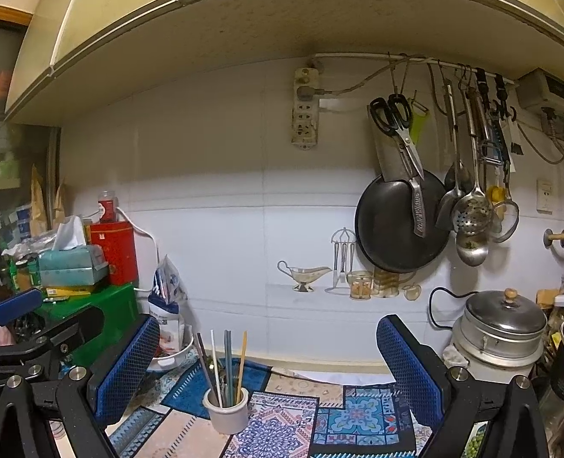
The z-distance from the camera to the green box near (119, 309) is 62.7 cm.
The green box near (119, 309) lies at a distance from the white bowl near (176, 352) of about 21.7 cm.
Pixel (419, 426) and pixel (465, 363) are 17.9 cm apart.
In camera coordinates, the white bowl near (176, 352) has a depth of 59.6 cm.
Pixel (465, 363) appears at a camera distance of 39.3 cm.
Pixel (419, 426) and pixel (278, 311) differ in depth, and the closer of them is pixel (419, 426).
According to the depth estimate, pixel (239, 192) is 64.9 cm from the camera.
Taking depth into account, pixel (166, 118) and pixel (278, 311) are 62.9 cm apart.
